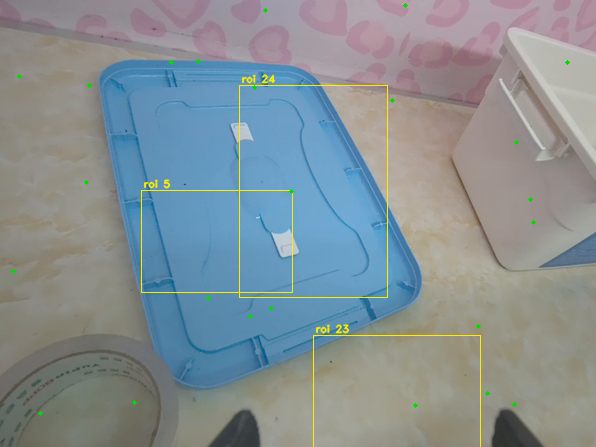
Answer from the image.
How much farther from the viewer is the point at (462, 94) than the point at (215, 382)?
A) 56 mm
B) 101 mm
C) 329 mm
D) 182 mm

C) 329 mm

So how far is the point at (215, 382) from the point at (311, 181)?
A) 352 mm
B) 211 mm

B) 211 mm

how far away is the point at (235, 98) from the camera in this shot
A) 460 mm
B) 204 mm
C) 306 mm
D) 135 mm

A) 460 mm

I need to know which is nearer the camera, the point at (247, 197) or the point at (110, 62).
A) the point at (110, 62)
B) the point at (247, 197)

B) the point at (247, 197)

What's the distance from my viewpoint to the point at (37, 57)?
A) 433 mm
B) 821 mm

A) 433 mm

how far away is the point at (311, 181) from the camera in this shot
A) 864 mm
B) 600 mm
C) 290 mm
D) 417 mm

D) 417 mm

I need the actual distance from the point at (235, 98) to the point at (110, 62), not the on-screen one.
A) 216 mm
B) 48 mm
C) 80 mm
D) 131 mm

D) 131 mm

